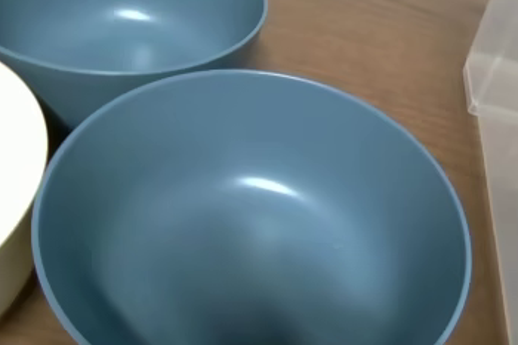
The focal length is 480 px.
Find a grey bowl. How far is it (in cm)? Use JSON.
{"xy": [252, 246], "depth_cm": 25.2}
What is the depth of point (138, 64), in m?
0.33
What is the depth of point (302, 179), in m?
0.27
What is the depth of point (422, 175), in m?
0.22
